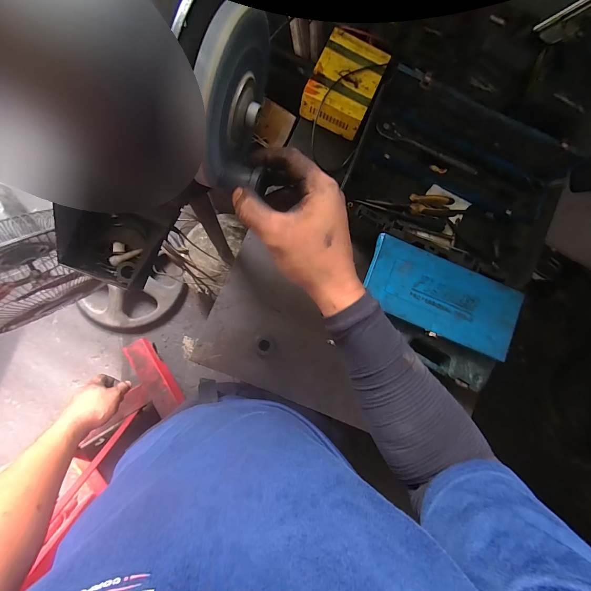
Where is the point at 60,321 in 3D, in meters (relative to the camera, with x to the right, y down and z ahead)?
(-1.023, 0.113, 1.316)

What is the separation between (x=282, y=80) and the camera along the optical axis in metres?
1.08

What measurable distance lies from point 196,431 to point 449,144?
30.65 inches

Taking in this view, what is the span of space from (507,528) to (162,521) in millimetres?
248

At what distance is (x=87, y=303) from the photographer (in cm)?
133.2

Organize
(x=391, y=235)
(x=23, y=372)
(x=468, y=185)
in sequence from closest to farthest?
(x=391, y=235)
(x=468, y=185)
(x=23, y=372)

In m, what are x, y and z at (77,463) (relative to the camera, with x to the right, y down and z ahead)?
(-0.855, 0.657, 1.182)

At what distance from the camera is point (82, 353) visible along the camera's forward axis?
52.64 inches

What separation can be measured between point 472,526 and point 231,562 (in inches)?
6.90

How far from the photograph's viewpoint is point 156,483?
25.8cm

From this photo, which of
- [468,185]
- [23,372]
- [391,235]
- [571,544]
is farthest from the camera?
[23,372]

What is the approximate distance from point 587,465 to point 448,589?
6.838 ft

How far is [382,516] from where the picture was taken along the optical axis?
0.767 feet

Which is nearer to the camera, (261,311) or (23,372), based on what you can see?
(261,311)

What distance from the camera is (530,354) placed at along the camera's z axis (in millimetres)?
1796

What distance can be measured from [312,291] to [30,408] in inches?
62.83

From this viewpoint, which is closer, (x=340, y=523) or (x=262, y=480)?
(x=340, y=523)

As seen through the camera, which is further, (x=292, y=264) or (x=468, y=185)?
(x=468, y=185)

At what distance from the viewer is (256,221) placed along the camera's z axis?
0.26m

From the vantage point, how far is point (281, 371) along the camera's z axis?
0.66 meters

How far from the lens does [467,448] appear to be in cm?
30.4

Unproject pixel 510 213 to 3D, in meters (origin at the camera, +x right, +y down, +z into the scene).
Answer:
(0.488, -0.186, 0.686)

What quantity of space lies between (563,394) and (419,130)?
1.80 m
